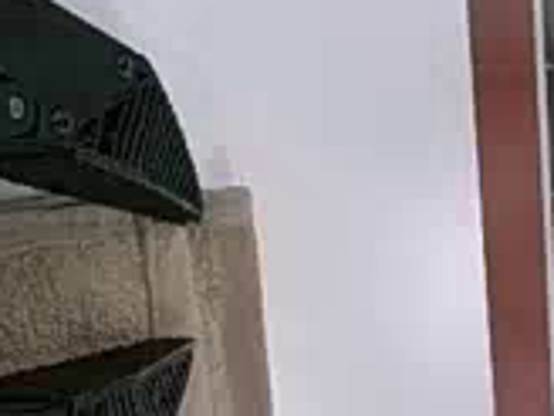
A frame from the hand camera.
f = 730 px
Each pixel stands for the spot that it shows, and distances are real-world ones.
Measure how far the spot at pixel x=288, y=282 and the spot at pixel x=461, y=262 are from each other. 141 mm
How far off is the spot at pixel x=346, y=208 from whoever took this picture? 298 mm
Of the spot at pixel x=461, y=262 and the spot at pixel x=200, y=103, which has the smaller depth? The spot at pixel x=200, y=103
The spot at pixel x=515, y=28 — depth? 2645 mm
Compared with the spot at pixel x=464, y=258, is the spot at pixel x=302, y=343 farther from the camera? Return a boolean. False
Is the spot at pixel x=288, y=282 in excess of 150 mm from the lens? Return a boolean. True
